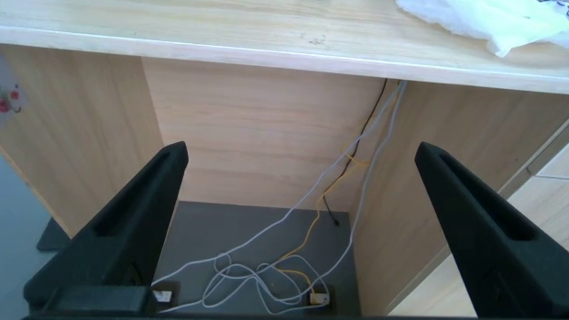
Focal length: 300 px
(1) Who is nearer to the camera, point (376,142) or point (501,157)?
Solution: point (501,157)
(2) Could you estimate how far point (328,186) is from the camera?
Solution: around 1.25 meters
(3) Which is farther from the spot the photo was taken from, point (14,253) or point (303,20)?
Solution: point (14,253)
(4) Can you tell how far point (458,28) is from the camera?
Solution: around 0.37 meters
